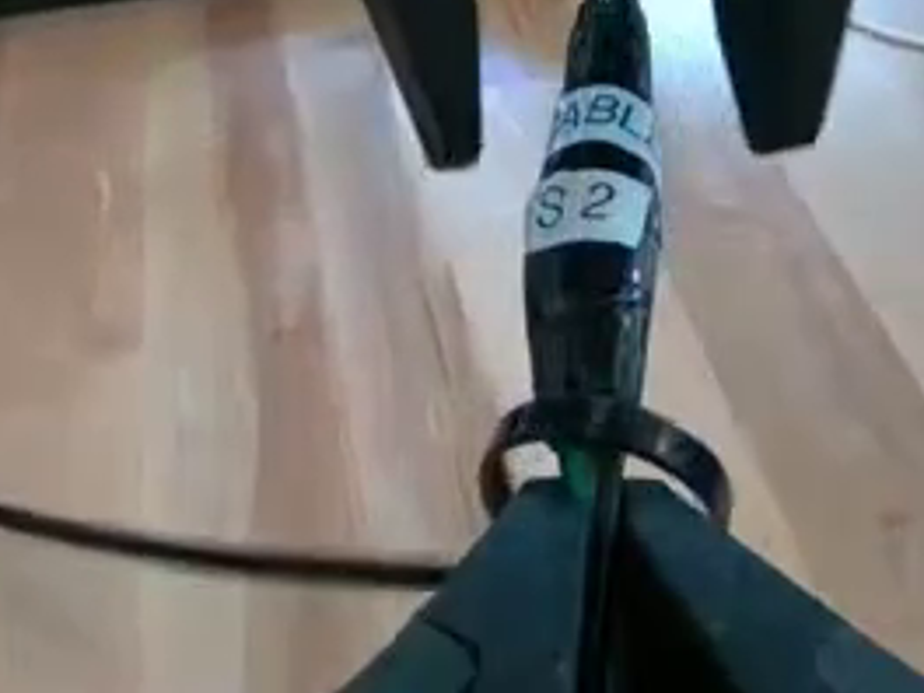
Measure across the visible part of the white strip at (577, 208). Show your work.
Real span ~ 1.3 cm
Opposite edges: (528, 211), (647, 206)
Span in pixels = sqrt((647 - 528)**2 + (211 - 206)**2) = 119 px
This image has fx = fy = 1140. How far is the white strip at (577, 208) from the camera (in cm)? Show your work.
Distance = focal length * real span / span in pixels = 1140 * 1.3 / 119 = 12.5 cm
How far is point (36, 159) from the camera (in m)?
0.327
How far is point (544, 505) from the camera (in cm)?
9.6
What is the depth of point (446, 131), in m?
0.109
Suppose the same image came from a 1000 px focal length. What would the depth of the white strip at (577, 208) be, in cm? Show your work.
Distance = focal length * real span / span in pixels = 1000 * 1.3 / 119 = 10.9 cm
